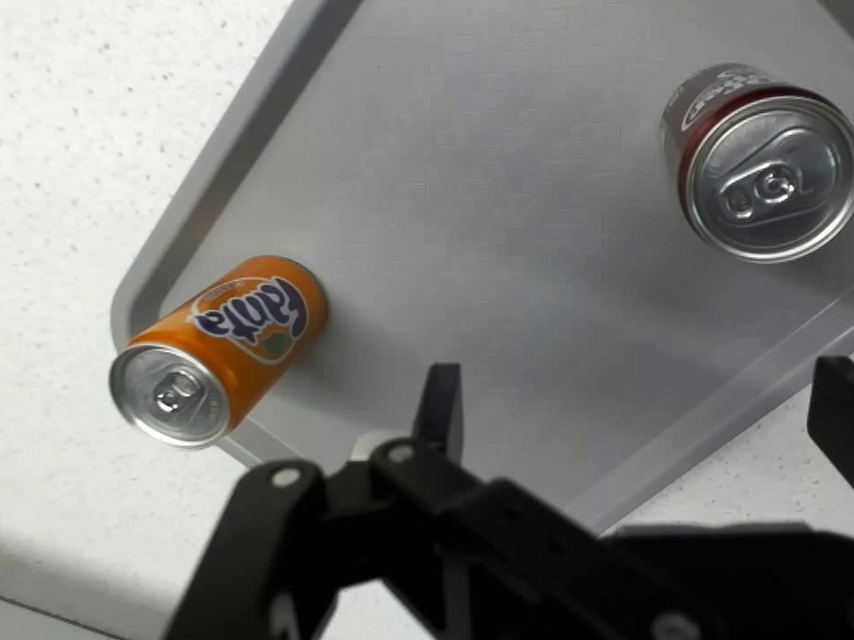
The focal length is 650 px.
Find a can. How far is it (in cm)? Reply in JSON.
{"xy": [198, 367], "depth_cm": 27.0}
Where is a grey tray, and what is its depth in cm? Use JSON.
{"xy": [435, 165], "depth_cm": 33.6}
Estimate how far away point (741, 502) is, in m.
0.384
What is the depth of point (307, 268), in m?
0.368
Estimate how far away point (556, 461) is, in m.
0.398
